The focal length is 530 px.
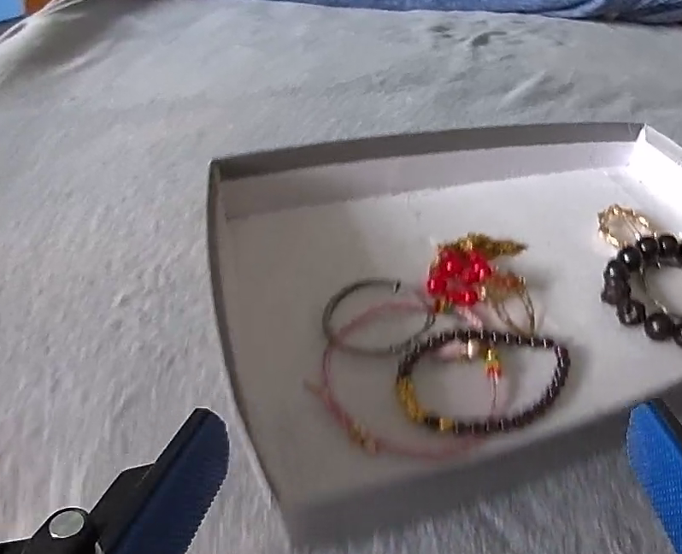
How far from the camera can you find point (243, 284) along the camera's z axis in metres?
0.238

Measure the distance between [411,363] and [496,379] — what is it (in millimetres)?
34

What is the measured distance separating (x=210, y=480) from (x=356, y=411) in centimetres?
8.8

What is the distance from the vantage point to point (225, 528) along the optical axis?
0.498 ft

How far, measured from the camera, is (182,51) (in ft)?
1.746

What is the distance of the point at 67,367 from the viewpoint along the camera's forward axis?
20.1 cm

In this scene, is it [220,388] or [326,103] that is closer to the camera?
[220,388]

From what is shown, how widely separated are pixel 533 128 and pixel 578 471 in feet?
0.698

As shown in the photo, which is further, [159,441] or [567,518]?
[159,441]

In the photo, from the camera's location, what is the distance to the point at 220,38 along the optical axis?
0.565m

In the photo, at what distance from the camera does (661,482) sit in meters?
0.083

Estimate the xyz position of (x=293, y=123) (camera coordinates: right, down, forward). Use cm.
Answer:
(-3.8, -11.4, 38.2)

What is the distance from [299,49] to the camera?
0.531 metres

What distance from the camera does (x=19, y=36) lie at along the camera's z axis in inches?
20.15

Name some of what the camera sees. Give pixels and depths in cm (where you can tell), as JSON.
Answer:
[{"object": "pink cord", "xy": [367, 315]}, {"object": "small dark-bead bracelet", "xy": [482, 383]}, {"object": "shallow white tray", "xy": [431, 169], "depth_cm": 29.3}, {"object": "red bead ornament", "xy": [461, 278], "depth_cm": 23.3}]

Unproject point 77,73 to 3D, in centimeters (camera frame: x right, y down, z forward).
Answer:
(-28.6, -20.7, 47.8)

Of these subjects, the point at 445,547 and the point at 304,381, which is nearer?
the point at 445,547

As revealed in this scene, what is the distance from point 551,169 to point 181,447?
0.961 ft
